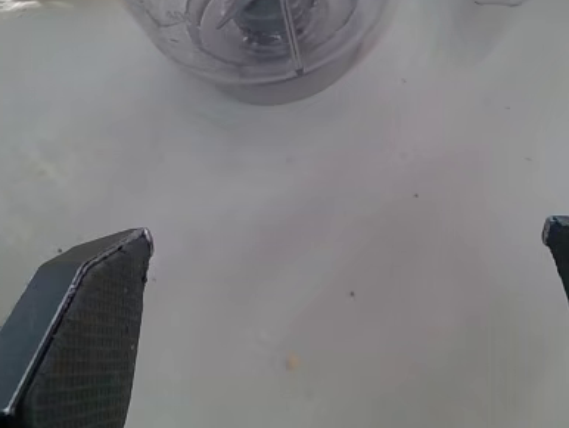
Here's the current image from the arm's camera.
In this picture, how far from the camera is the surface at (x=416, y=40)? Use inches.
9.5 inches.

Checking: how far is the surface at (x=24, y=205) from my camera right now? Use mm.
245 millimetres.

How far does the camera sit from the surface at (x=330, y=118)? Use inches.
9.1 inches.

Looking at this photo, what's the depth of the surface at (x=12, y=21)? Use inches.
11.9 inches.

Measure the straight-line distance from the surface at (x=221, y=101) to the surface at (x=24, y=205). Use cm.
9.4 centimetres.

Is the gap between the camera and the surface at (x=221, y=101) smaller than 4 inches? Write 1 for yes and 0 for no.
0

